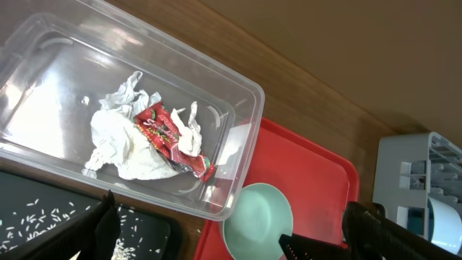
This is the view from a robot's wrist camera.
**Tell me how far the end effector's fingertips are from the red wrapper at <170, 137>.**
0.255 m

